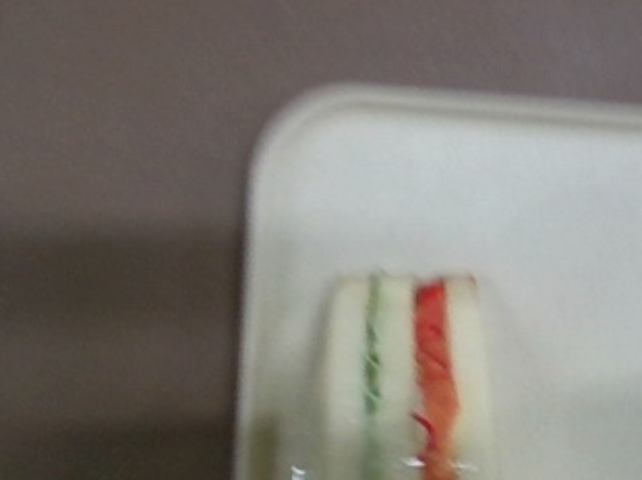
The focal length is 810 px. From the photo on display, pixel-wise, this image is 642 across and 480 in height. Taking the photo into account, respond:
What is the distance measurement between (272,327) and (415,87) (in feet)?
0.325

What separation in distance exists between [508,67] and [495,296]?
0.277 ft

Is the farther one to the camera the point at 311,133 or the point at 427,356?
the point at 311,133

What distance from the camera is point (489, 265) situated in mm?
288

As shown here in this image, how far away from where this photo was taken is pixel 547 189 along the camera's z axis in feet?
0.940

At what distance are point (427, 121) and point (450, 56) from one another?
0.025 m

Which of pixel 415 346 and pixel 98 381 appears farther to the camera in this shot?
pixel 98 381

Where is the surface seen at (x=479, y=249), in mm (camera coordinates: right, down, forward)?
(58, 3, 288)

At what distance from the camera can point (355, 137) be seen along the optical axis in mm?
286

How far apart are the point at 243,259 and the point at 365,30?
0.303 ft

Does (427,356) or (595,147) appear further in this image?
(595,147)

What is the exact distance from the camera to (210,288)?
290mm

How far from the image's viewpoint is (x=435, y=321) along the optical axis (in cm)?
25.3

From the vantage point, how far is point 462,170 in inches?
11.27

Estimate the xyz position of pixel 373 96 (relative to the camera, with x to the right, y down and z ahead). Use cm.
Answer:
(1.9, -5.1, 28.5)

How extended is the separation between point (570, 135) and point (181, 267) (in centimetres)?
14.7

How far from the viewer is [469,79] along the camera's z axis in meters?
0.286

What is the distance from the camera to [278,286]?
28.8cm

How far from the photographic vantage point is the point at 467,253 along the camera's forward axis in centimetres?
28.8

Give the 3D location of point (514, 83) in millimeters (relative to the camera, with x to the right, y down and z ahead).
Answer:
(71, -58, 286)

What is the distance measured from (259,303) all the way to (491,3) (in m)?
0.137
